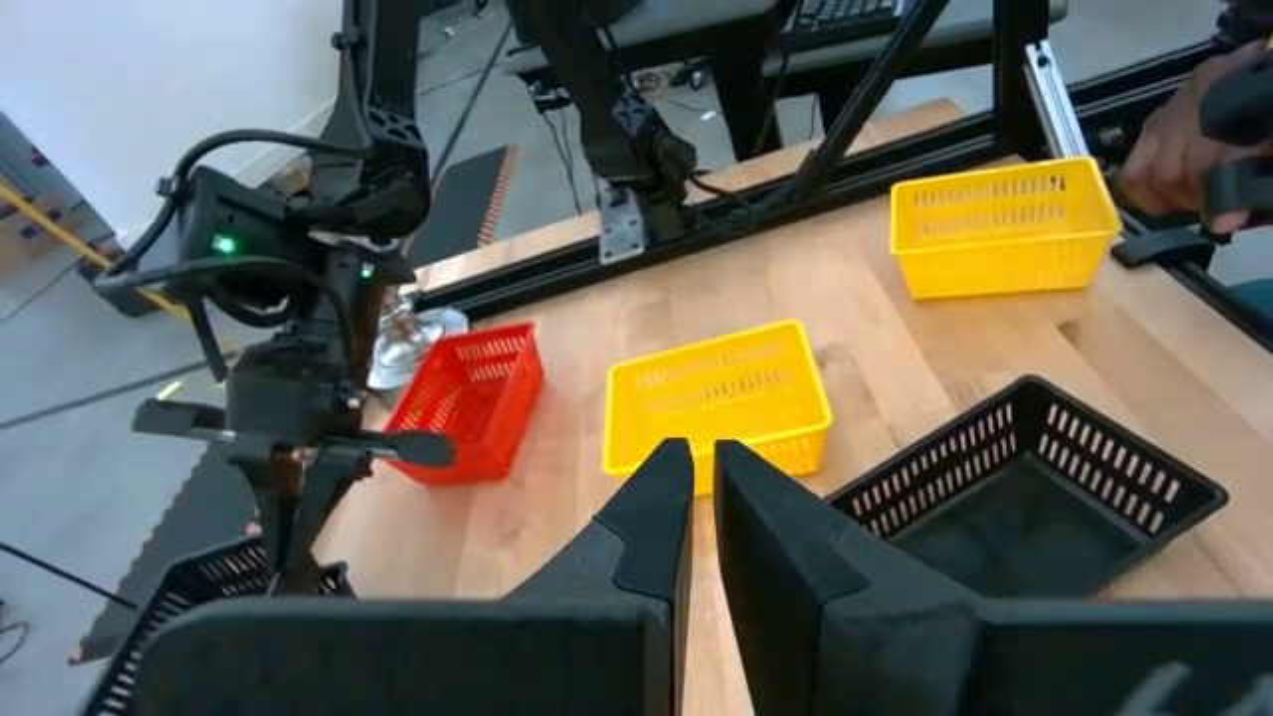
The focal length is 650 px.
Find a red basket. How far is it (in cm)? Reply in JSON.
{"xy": [470, 396], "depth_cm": 63.7}
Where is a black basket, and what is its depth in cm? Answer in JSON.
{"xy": [1031, 500], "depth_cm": 37.7}
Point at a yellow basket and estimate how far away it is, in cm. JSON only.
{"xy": [1023, 215], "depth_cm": 55.5}
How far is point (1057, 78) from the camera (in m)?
0.583
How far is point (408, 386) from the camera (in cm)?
58.3
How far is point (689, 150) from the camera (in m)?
0.663
